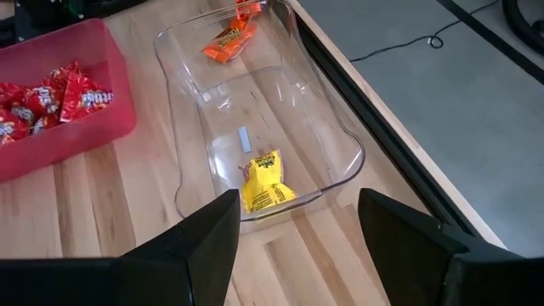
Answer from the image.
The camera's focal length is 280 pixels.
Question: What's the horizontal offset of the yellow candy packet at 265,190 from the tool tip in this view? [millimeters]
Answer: 24mm left

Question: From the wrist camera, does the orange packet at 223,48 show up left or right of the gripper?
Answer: left

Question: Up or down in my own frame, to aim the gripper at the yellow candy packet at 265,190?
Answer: down

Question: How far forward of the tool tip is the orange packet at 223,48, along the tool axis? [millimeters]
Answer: 368mm

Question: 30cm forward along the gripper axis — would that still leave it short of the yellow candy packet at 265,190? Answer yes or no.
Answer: no

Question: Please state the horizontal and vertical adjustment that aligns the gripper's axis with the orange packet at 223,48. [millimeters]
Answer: 96mm left, 58mm up

